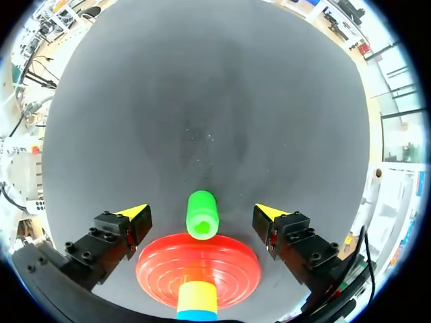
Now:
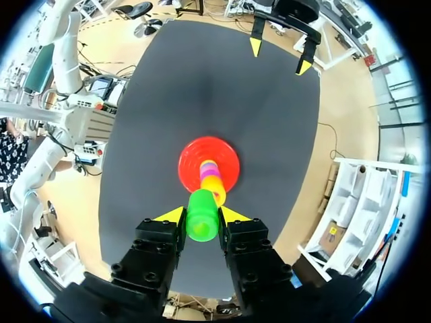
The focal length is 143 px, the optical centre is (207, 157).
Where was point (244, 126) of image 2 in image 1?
[275, 195]
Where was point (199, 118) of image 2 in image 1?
[152, 189]
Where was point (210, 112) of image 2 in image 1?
[180, 168]
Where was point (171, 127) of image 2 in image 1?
[103, 207]
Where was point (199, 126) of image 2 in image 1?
[156, 208]
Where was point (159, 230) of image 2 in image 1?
on the gripper
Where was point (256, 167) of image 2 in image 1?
hidden
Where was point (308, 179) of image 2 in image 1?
hidden
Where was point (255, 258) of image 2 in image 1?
on the gripper
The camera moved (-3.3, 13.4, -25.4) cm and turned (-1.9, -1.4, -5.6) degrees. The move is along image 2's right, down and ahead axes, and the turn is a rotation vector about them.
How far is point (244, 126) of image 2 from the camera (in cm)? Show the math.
Same point in image 1: (275, 195)
Lens distortion: too large to triangulate
Depth: about 39.8 cm
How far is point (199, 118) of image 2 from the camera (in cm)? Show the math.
Same point in image 1: (152, 189)
Lens distortion: small
With the camera's turn undone = (152, 189) rotated by (1.9, 1.4, 5.6) degrees = (154, 179)
Disparity in y = 179 - 118 = 61 px
Pixels from centre = 179 - 157 = 22 px
Depth = (focal length * move down - pixels from centre * move ahead) / disparity = (143 * 13.4 - 22 * (-25.4)) / 61 = (1916.2 - (-558.8)) / 61 = 2475 / 61 = 40.6 cm
